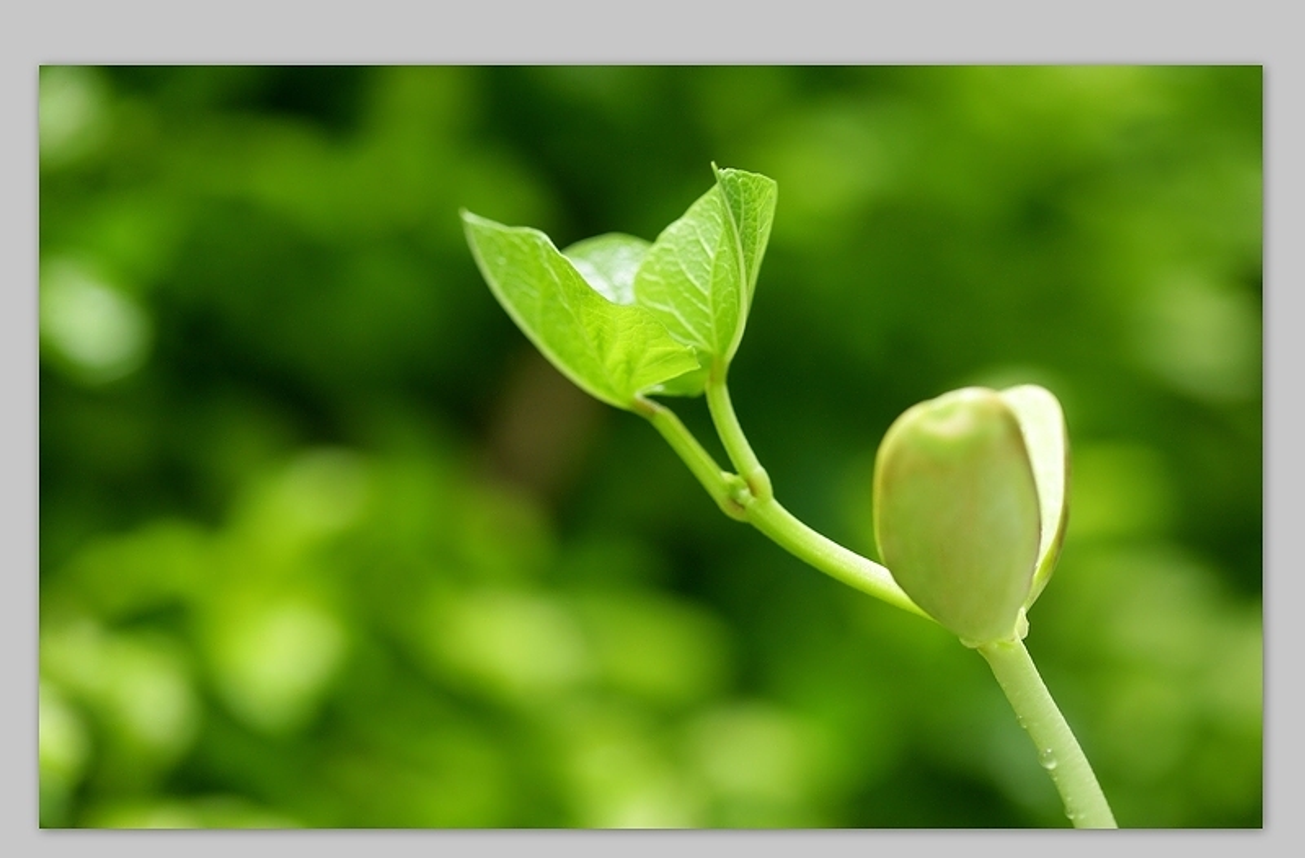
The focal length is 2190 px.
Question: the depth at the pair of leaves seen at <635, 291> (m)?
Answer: 0.167

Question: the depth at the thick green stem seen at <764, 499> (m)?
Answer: 0.151

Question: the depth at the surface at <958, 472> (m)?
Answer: 0.138

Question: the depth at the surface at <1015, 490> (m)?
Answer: 0.139

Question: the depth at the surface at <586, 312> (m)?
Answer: 0.162

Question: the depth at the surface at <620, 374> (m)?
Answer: 0.164

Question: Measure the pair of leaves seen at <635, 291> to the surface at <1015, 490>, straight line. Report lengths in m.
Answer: 0.040

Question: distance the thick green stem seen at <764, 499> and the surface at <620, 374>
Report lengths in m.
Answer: 0.019

